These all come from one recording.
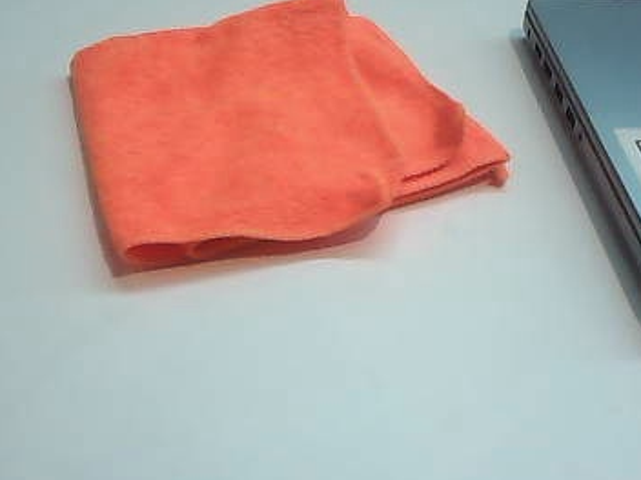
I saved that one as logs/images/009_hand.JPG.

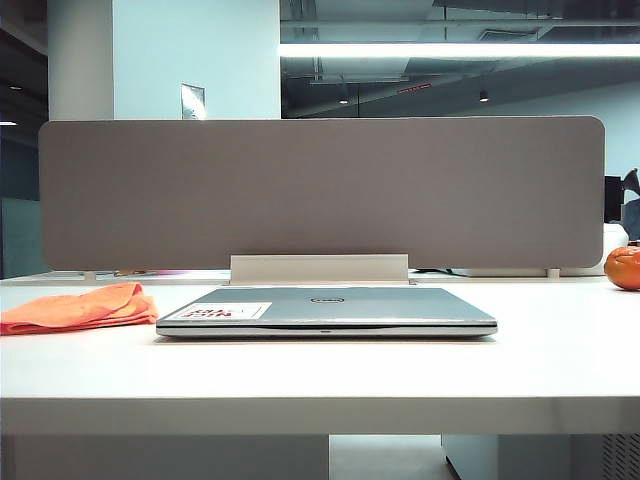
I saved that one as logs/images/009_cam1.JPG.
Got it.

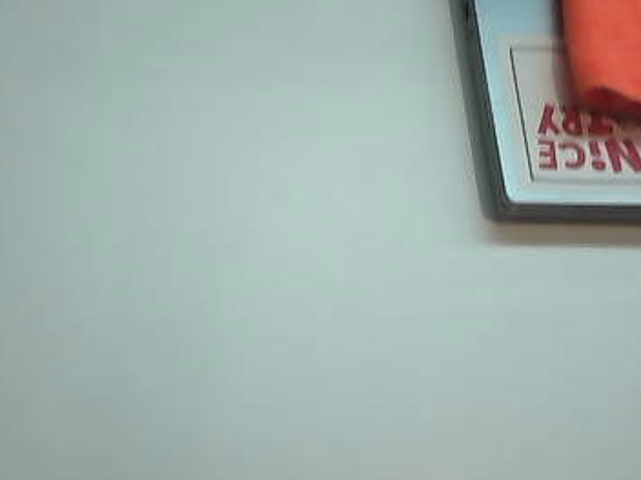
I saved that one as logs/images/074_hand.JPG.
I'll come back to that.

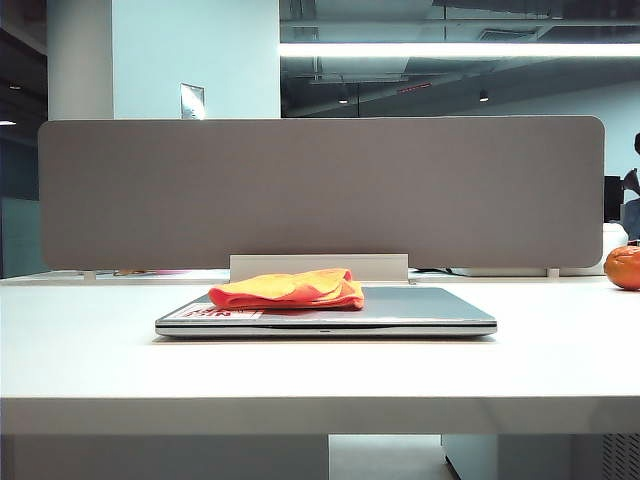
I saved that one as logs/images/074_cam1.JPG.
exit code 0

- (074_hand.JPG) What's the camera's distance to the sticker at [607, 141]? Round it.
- 15 in
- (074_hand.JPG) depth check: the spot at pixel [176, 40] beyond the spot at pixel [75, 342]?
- yes
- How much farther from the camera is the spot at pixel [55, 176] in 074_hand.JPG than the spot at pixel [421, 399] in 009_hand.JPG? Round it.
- 4 in
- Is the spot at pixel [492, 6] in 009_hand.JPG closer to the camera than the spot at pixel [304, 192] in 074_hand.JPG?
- no
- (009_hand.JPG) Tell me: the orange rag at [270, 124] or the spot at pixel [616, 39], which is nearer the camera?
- the orange rag at [270, 124]
